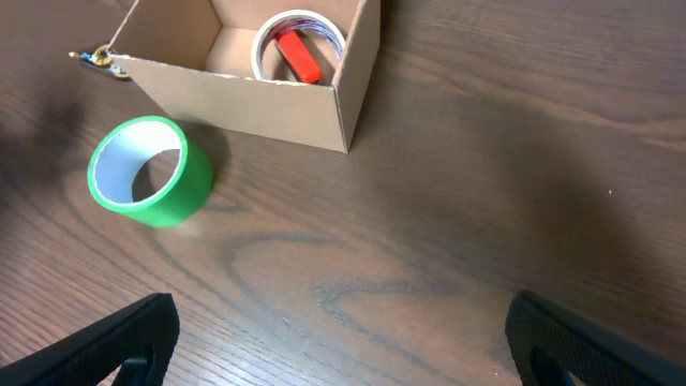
<question>Suppose the green roll is to be moved into the orange-red bar's column of the photo. Is the needed shift toward the left?</question>
<answer>no</answer>
<question>If a sheet slid horizontally across the camera's lens and covered the orange-red bar before the green roll, which side did it come in from, right or left?</question>
<answer>right</answer>
